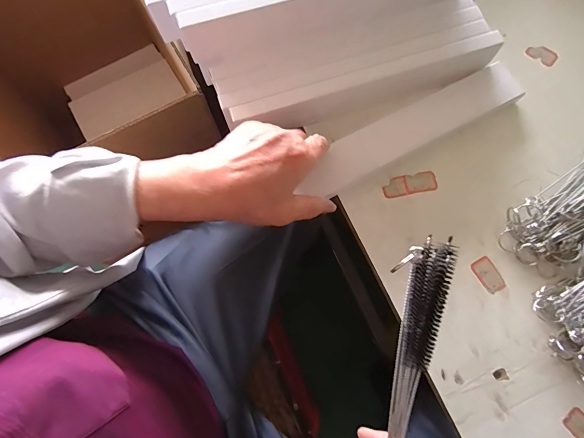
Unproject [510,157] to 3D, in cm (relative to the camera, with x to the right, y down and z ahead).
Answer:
(25.2, -7.1, 39.1)

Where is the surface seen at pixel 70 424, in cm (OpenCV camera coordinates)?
(-12.4, 11.5, 18.9)

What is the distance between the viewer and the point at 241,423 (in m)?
0.390

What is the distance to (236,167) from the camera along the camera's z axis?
0.928ft

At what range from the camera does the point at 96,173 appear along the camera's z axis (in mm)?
275

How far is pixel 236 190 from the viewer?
28.2cm

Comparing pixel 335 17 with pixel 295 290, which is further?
pixel 295 290

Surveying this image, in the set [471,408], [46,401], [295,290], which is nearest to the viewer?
[46,401]

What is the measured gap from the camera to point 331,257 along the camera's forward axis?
749 millimetres

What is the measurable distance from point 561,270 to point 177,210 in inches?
15.26

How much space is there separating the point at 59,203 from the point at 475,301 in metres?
0.395

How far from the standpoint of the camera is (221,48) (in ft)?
1.224

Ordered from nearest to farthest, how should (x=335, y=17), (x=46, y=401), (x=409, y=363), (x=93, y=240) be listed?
(x=46, y=401), (x=409, y=363), (x=93, y=240), (x=335, y=17)

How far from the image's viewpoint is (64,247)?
28.6 cm

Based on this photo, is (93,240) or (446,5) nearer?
(93,240)

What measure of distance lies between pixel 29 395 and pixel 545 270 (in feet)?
1.451

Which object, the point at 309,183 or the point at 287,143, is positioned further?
the point at 309,183

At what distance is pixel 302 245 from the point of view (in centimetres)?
75.2

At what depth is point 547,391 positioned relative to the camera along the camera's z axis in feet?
1.074

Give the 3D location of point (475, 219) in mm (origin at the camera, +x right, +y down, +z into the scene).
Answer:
(203, 0, 376)

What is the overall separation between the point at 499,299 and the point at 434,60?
26.4 centimetres

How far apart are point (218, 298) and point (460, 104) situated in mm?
386

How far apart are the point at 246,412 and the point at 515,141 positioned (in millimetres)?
457
